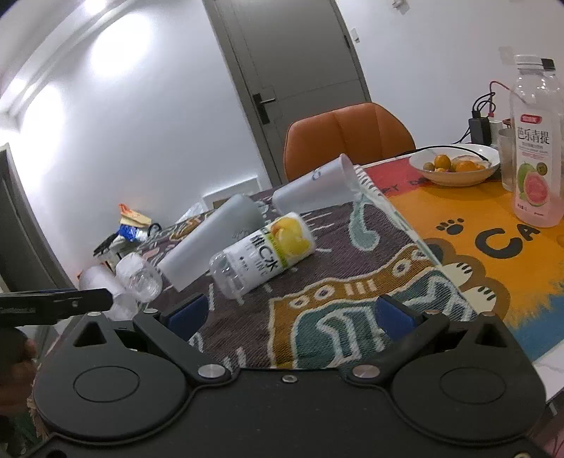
### What is the distance between the camera and the surface at (240, 313)?
11.3 inches

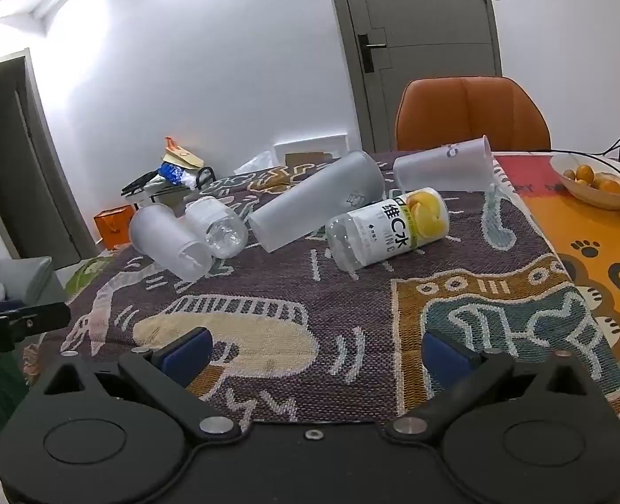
### What is the distance between the camera and the surface at (485, 271)?
11.7 inches

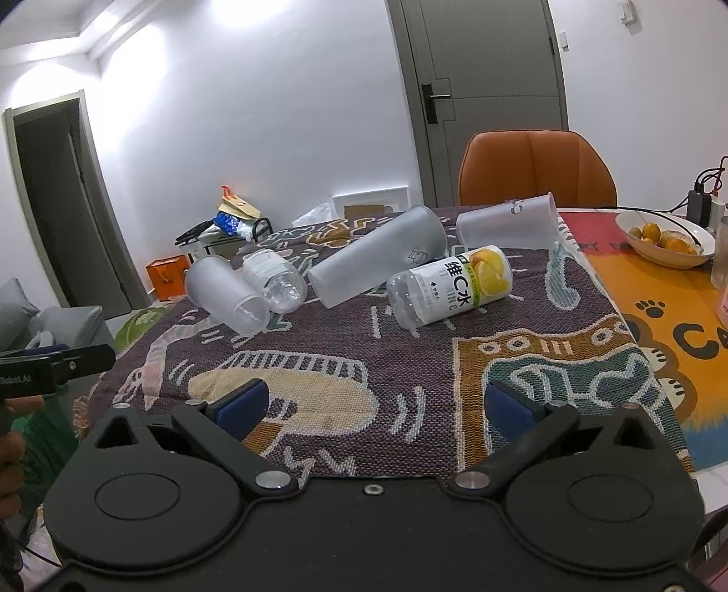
### What is the distance between the camera and the surface at (447, 233)?
22.3 inches

